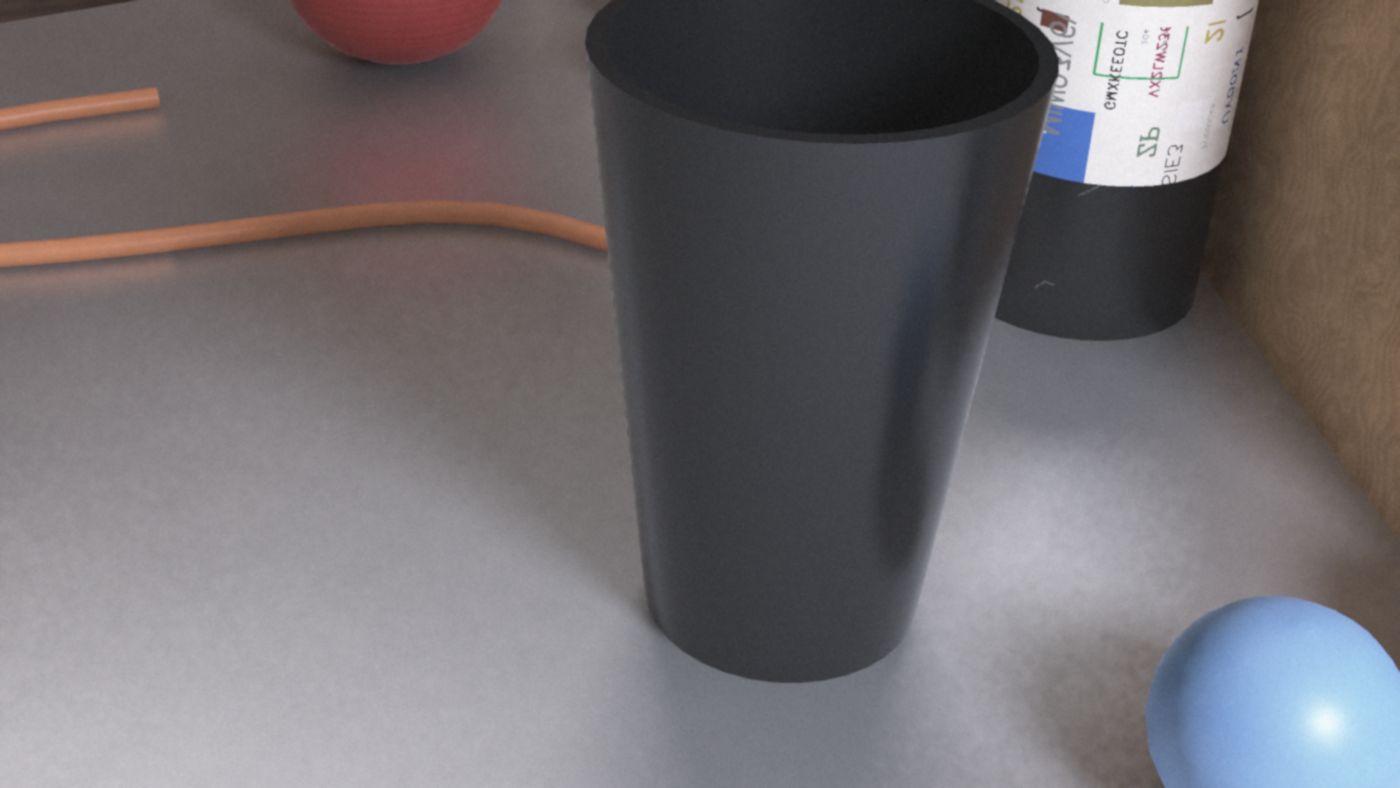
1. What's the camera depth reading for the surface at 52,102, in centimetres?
48.9
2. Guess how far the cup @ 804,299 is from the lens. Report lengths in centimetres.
25.7
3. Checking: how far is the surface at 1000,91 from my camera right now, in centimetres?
28.6
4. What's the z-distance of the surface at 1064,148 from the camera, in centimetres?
38.7
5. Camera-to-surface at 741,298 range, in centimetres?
26.0
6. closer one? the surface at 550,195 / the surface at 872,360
surface at 872,360
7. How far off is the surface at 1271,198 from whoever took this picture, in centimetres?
40.0
